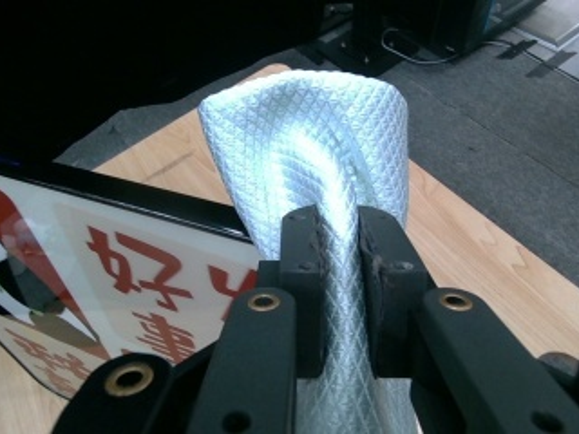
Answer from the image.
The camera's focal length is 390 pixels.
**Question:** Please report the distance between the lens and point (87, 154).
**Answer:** About 1.366 m from the camera.

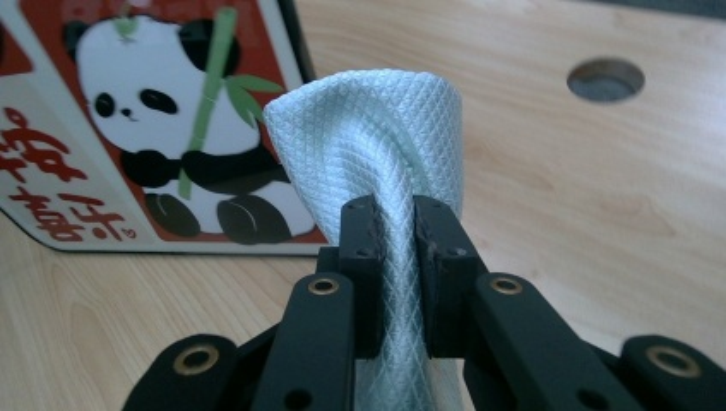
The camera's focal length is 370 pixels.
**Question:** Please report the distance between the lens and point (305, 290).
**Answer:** About 0.070 m from the camera.

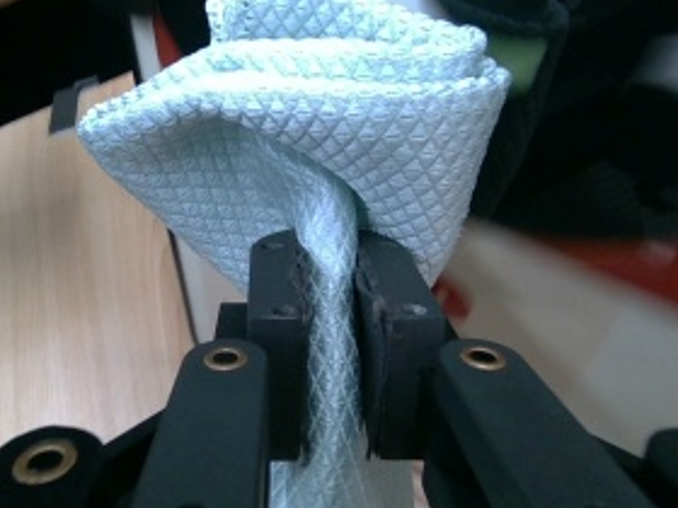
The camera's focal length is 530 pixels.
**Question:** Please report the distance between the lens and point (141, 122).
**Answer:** About 0.085 m from the camera.

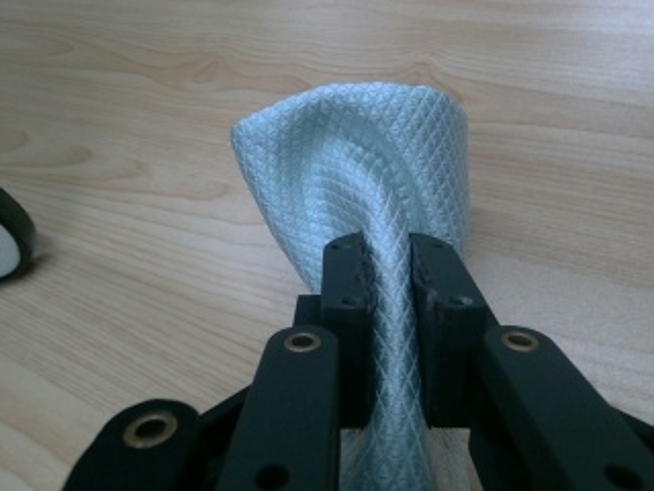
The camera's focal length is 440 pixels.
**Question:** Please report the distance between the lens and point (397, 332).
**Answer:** About 0.086 m from the camera.

